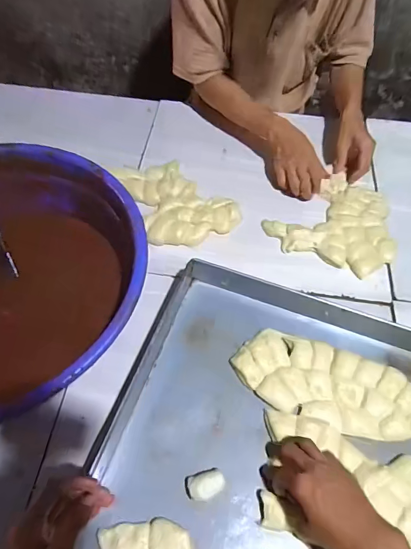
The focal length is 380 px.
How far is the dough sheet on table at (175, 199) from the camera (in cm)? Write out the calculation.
Endpoints: (111, 171), (240, 220)
Actual size ~ 26.8 cm
Size in the image = sqrt((240 - 111)**2 + (220 - 171)**2) = 138 px
Distance = focal length * actual size / size in the image = 380 * 26.8 / 138 = 73.8 cm
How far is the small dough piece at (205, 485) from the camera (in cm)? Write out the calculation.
Endpoints: (184, 485), (225, 485)
Actual size ~ 5.1 cm
Size in the image = 225 - 184 = 41 px
Distance = focal length * actual size / size in the image = 380 * 5.1 / 41 = 47.3 cm
